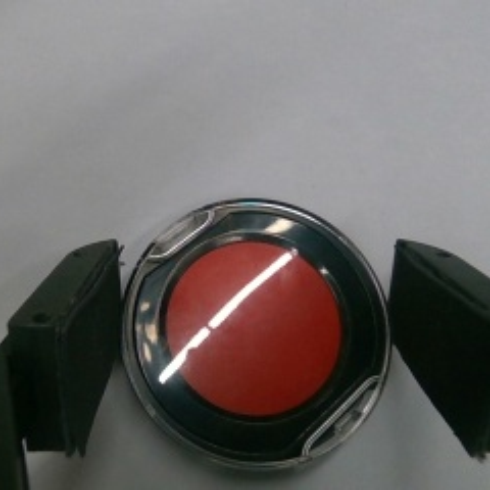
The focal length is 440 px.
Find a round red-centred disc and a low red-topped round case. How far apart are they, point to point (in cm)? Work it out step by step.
Round red-centred disc: at (252, 309), depth ≈ 8.9 cm
Low red-topped round case: at (258, 344), depth ≈ 8.6 cm
Offset in the image plane ≈ 0.6 cm
Depth offset = 8.9 − 8.6 = 0.3 cm
Straight-line distance = √(offset in the image plane² + depth offset²) = √(0.6² + 0.3²) = 0.7 cm
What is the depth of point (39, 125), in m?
0.130
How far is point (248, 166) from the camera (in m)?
0.127
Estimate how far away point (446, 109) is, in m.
0.138
